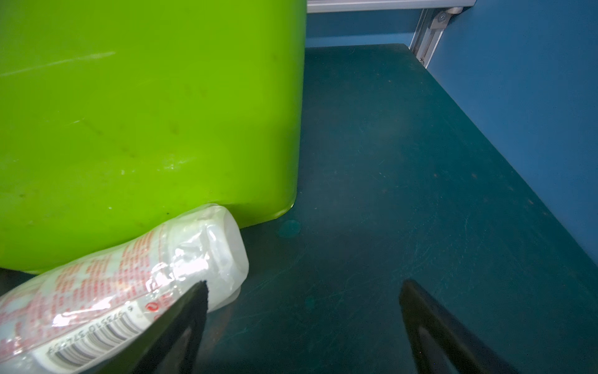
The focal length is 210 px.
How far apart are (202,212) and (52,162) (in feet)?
0.21

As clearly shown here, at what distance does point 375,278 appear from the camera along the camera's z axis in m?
0.16

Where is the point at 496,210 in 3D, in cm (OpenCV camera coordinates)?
(17.7, 3.1, 18.9)

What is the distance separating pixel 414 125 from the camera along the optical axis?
0.838 feet

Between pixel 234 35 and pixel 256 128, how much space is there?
4.1cm

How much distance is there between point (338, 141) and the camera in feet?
0.79

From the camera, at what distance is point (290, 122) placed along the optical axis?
11.4 centimetres

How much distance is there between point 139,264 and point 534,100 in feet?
1.26

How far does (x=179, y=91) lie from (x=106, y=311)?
100 mm

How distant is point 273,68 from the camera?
8.8 centimetres

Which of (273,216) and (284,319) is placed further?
(273,216)

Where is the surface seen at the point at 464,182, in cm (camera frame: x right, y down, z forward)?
(16.1, 0.9, 20.7)

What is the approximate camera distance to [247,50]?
0.08 m

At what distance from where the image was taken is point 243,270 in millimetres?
115

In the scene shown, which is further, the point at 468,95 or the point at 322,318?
the point at 468,95

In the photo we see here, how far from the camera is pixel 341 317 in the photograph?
14.2cm

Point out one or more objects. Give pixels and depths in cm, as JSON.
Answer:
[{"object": "red-printed milky bottle", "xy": [130, 281], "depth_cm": 10.0}]

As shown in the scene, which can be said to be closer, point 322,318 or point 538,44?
point 322,318
